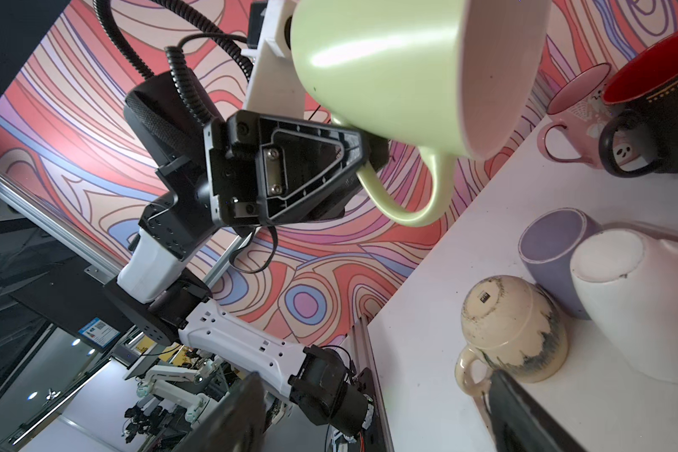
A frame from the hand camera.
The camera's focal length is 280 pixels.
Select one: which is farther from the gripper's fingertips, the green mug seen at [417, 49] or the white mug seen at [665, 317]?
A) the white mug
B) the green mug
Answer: A
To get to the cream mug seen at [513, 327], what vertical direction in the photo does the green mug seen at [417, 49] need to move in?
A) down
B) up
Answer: A
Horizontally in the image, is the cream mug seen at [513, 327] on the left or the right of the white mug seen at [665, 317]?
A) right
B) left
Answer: B
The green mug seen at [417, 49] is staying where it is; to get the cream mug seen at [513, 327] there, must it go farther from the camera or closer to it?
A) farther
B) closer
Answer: B
